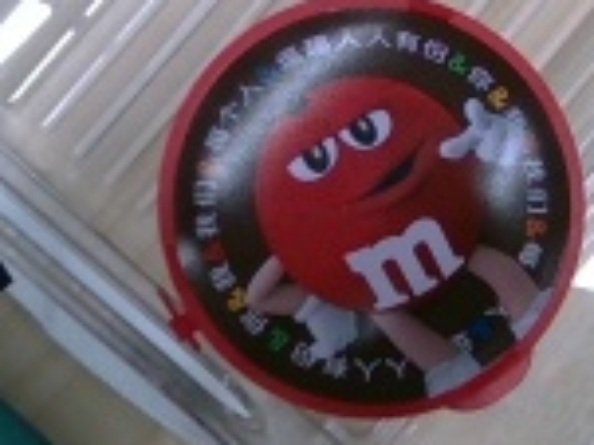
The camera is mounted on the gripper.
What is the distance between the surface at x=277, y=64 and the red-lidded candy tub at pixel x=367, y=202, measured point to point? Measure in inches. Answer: 1.0 inches
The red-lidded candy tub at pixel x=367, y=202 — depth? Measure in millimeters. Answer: 129 millimeters
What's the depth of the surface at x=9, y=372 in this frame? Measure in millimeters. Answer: 207 millimeters
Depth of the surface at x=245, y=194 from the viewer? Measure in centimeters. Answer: 12.9 centimeters
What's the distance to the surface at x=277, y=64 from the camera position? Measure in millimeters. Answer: 130 millimeters
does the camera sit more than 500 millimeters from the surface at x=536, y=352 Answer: No
